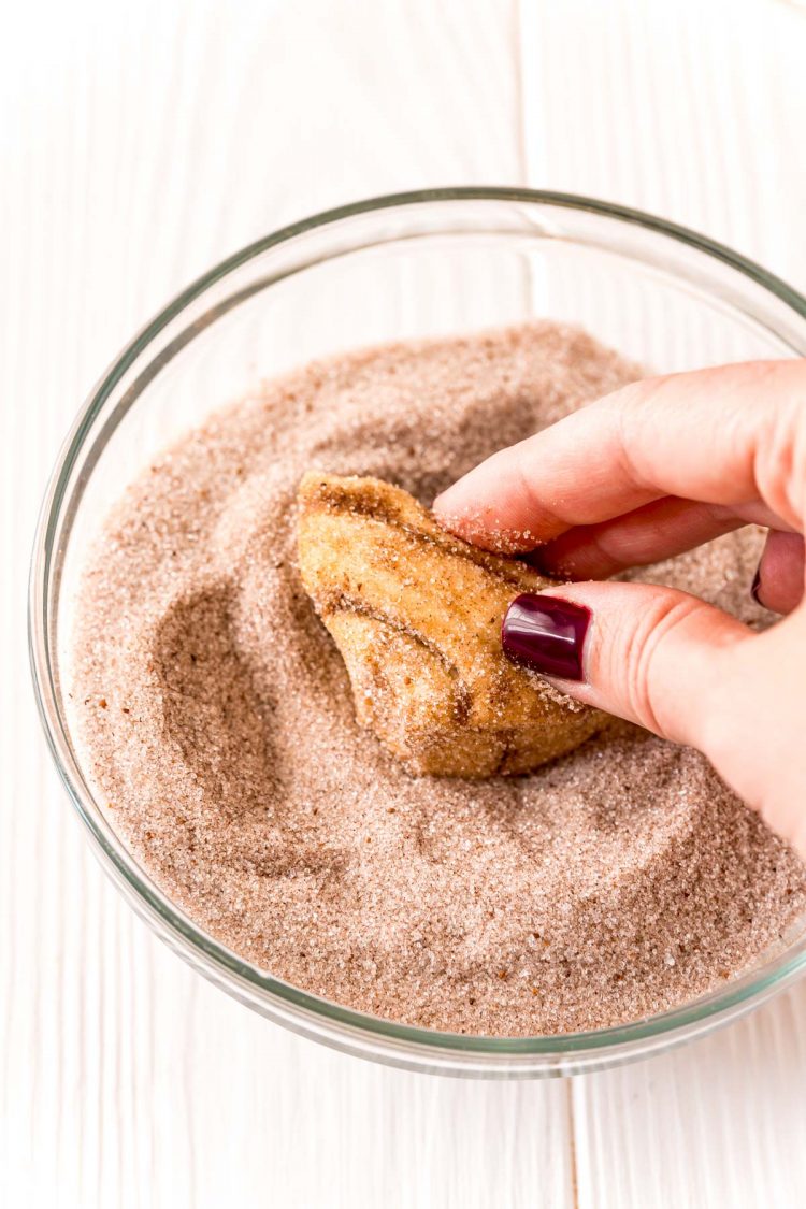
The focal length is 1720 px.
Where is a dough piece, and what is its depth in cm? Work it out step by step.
Location: (427, 635)
Opposite edges: (308, 475), (528, 771)
Size in the image = sqrt((528 - 308)^2 + (771 - 475)^2) = 369 px
Real size ≈ 5.8 cm
Depth = focal length * real size / size in the image = 1720 * 5.8 / 369 = 27.0 cm
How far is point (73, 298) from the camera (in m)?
0.331
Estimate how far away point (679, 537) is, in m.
0.279
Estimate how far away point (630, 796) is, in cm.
27.2
